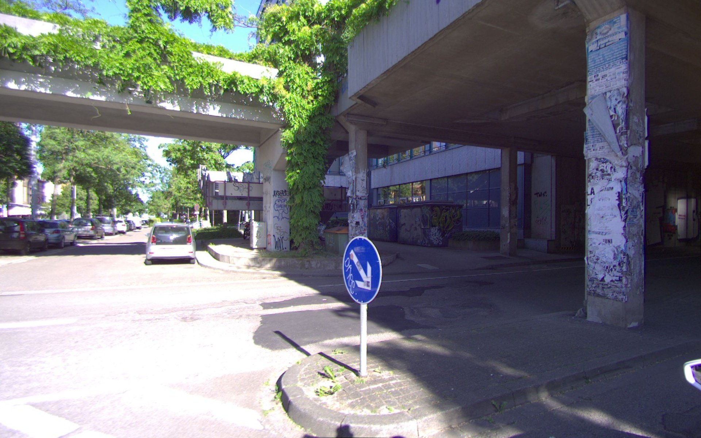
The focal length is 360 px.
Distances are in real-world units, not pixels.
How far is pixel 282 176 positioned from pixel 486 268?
8.17 metres

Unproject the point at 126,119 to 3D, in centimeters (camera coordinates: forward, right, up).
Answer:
(1352, -851, 370)

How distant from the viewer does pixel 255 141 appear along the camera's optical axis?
620 inches

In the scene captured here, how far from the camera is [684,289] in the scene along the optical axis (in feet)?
24.3

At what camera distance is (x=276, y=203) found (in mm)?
13876

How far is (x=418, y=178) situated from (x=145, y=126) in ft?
58.1

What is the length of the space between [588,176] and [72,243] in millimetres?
25185

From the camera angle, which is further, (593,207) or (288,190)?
(288,190)

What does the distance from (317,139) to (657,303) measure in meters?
9.61

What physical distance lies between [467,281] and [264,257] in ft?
20.7

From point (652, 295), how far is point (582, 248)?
11.9 feet

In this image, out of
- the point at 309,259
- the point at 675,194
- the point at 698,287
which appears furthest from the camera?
the point at 675,194

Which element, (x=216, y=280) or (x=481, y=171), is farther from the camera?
(x=481, y=171)

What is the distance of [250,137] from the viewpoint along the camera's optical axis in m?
15.6

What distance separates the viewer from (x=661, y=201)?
21732mm

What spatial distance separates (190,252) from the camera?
13.0m

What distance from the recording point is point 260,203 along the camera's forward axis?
1733cm

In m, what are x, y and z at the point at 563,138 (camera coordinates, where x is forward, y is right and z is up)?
(16.46, 9.62, 3.64)

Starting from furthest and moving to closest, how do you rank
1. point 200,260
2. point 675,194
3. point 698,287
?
point 675,194
point 200,260
point 698,287

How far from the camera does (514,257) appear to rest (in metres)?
14.6

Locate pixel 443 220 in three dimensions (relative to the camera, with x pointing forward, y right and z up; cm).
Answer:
(1801, 450, 4)

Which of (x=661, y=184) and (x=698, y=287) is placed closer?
(x=698, y=287)

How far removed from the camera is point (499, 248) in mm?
15980
